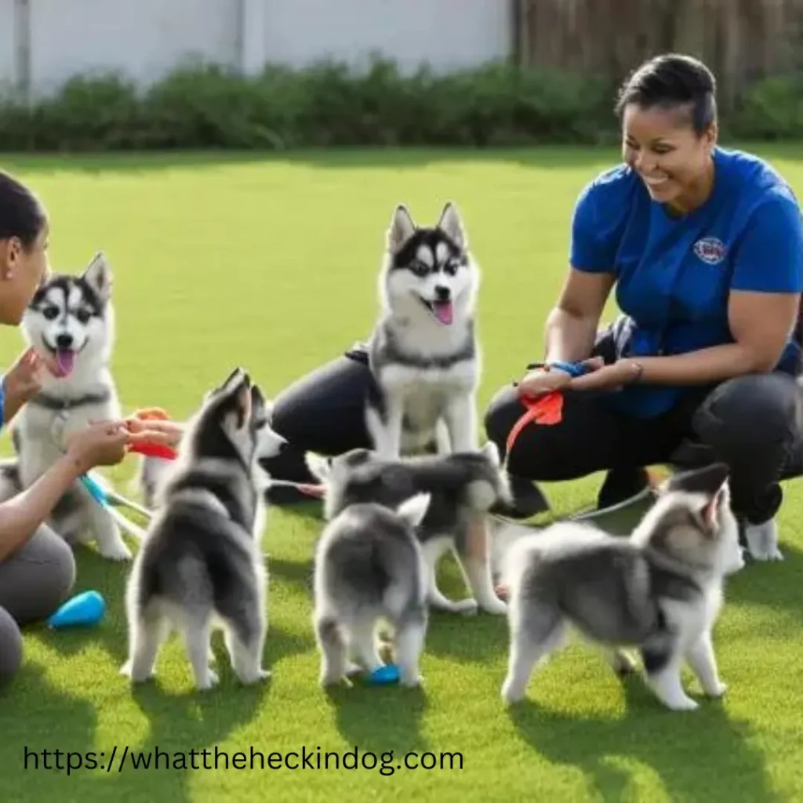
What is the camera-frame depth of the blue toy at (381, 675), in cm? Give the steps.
Opposite edges: (366, 678), (399, 672)
Actual size parallel to the image plane ≈ 8.3 cm
Apparent size = √((399 − 366)² + (678 − 672)²) = 34 px
Focal length ≈ 3150 px
Distance = focal length × actual size ÷ apparent size = 3150 × 8.3 ÷ 34 = 769.0 cm
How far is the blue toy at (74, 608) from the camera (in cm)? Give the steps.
Opposite edges: (47, 624), (105, 602)
Actual size parallel to the image plane ≈ 17.5 cm
Apparent size = √((105 − 47)² + (624 − 602)²) = 62 px
Distance = focal length × actual size ÷ apparent size = 3150 × 17.5 ÷ 62 = 889.1 cm
